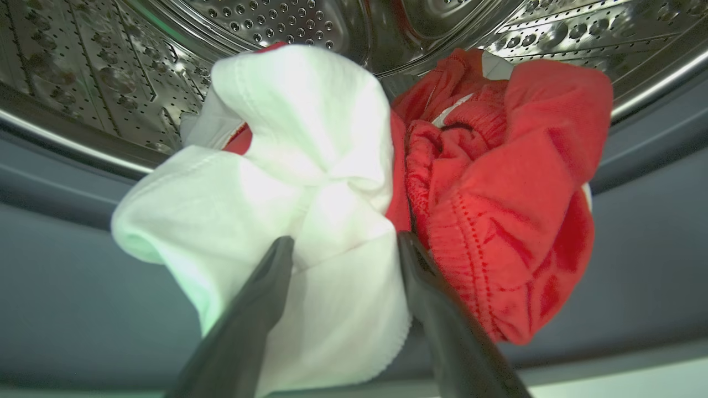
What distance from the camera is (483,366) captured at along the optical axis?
56 millimetres

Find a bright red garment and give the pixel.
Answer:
(498, 210)

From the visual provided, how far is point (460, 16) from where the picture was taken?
28.2 centimetres

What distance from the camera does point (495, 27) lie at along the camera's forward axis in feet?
0.904

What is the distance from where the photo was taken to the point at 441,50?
11.87 inches

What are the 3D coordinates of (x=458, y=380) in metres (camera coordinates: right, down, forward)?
(0.023, 0.042, 0.059)

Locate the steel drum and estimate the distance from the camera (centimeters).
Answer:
(276,21), 27.8 centimeters

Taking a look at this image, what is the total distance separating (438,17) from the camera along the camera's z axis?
0.921ft

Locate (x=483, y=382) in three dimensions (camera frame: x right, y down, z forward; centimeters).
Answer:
(2.7, 3.9, 5.4)

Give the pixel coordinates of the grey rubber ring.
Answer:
[66, 266]

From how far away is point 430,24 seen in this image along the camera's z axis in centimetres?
28.5

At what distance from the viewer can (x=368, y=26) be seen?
0.283 m

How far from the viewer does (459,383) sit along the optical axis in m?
0.058
